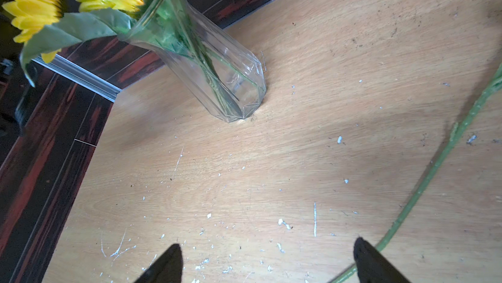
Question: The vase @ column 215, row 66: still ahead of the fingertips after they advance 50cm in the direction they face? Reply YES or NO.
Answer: NO

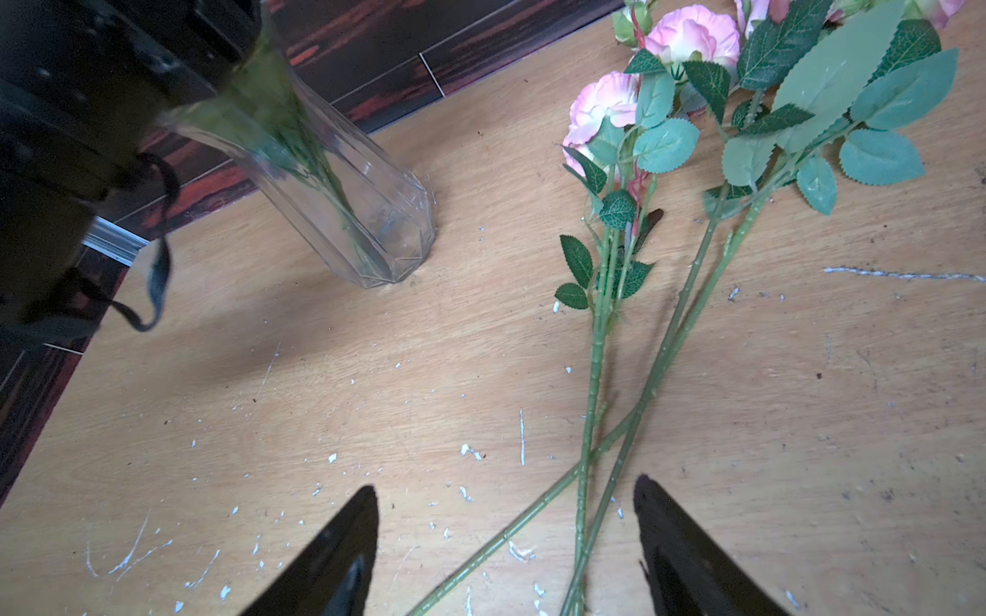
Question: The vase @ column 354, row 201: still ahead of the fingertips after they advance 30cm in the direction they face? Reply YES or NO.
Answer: NO

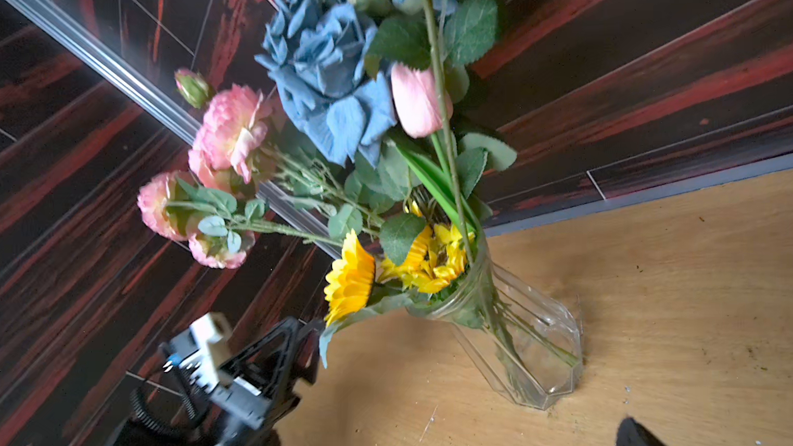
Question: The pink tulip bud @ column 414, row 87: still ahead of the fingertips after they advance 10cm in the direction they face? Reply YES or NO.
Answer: YES

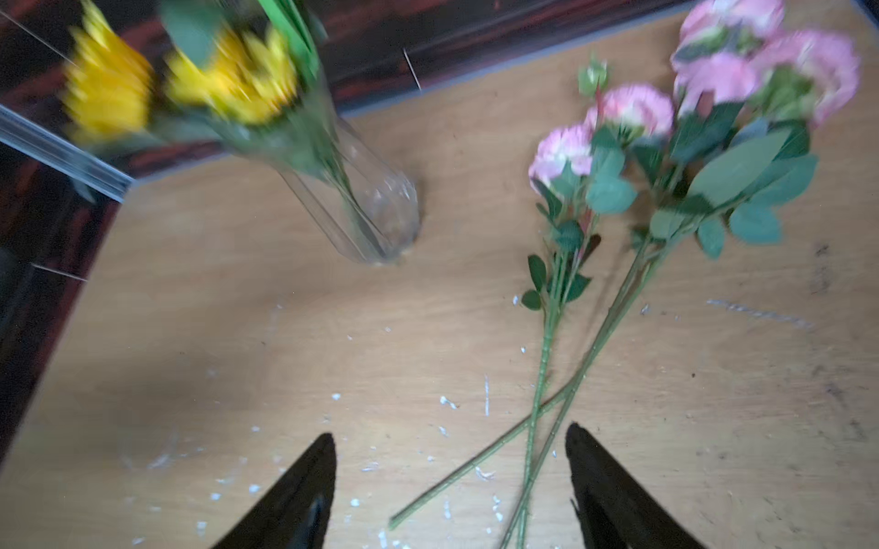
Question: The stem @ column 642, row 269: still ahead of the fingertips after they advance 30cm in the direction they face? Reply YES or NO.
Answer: NO

